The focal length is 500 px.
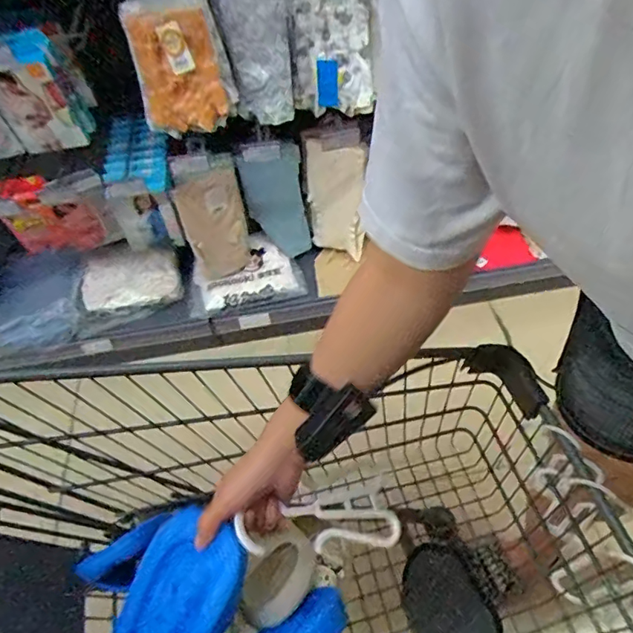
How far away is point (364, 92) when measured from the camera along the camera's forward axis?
99.3 cm

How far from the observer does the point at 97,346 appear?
1.312 meters

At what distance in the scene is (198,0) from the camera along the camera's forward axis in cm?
91.4

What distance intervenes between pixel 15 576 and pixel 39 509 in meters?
0.079

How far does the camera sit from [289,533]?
60.4cm

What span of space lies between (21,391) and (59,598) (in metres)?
0.265

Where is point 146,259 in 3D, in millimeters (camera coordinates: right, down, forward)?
(-454, -152, 1346)

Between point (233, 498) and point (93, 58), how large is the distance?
3.489 ft

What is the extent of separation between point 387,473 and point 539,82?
0.627 metres

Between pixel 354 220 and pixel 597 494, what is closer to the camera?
pixel 597 494

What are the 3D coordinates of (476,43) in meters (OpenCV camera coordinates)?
(0.071, -0.121, 0.224)

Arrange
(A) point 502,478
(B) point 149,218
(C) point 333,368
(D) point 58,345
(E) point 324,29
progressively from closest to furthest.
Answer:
(C) point 333,368 < (A) point 502,478 < (E) point 324,29 < (B) point 149,218 < (D) point 58,345

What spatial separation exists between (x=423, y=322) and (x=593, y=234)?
171 mm

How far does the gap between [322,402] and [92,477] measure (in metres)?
0.378

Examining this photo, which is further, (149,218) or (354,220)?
(354,220)

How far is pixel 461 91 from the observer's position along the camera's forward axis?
242 millimetres

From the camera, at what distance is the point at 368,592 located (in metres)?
0.665

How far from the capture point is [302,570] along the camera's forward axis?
0.593 metres

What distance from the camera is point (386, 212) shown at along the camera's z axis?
349 millimetres

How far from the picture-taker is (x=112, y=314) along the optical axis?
1.328 m

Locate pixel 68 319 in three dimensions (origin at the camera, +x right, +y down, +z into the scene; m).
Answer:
(-0.638, 0.009, 1.296)

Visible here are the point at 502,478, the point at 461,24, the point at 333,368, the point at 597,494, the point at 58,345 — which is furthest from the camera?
the point at 58,345

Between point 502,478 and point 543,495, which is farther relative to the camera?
point 502,478
